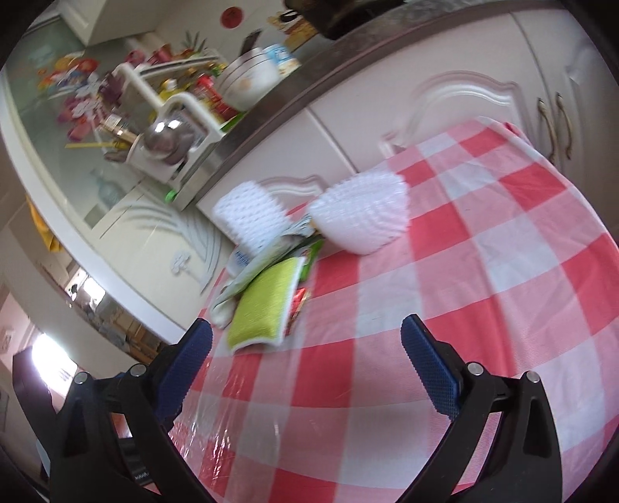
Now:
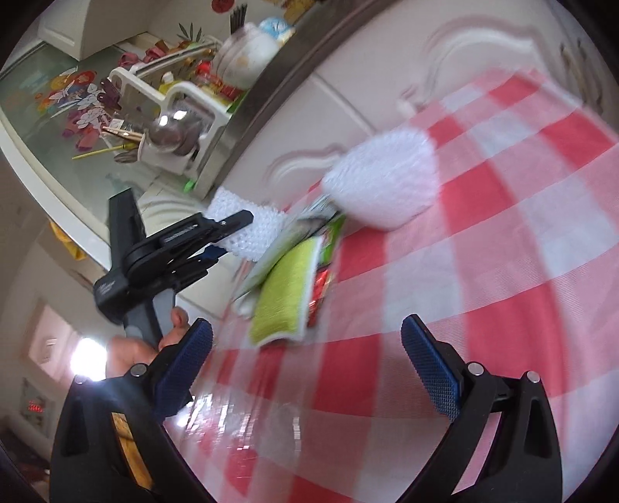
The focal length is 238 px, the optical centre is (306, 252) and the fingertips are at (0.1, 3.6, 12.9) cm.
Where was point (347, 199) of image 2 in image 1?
[330, 225]
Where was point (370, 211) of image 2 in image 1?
[349, 238]
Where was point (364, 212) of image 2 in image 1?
[343, 238]
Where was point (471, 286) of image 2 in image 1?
[431, 300]
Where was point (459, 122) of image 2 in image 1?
[432, 166]
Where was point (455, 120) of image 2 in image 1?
[428, 164]
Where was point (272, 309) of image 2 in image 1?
[254, 316]
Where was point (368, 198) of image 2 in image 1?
[348, 226]
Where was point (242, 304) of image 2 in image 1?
[220, 311]
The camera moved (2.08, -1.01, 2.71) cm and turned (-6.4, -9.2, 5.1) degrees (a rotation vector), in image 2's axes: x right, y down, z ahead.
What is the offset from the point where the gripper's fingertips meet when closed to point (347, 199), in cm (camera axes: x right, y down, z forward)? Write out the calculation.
Match in image 1: (330, 225)
Lens distortion: small
Without the rotation = (330, 225) rotated by (6.4, 9.2, -5.1) degrees = (367, 192)
Parallax in x = 367 - 347 = 20 px
Pixels from centre = 367 - 306 = 61 px
Depth = (focal length * move right - pixels from centre * move ahead) / parallax = (238 * 2.08 - 61 * 2.71) / 20 = (495.04 - 165.31) / 20 = 329.73 / 20 = 16.5 cm
Right of the camera = (x - centre x) * depth / focal length = (347 - 306) * 16.5 / 238 = 2.8 cm
Down from the camera = (y - centre y) * depth / focal length = (199 - 252) * 16.5 / 238 = -3.7 cm
From the fingertips = (right, down, depth) - fingertips = (2.8, -3.7, 16.5) - (0.1, 3.6, 12.9) = (2.7, -7.3, 3.6) cm
Between the fingers? no
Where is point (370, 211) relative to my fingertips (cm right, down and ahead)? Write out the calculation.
Match in image 1: (349, 238)
Lens distortion: too large to triangulate
Depth ≈ 16.8 cm
Right of the camera ≈ 4.7 cm
Down from the camera ≈ -3.0 cm
From the fingertips = (right, down, depth) - fingertips = (4.7, -3.0, 16.8) - (0.1, 3.6, 12.9) = (4.6, -6.6, 3.9) cm
Between the fingers? no
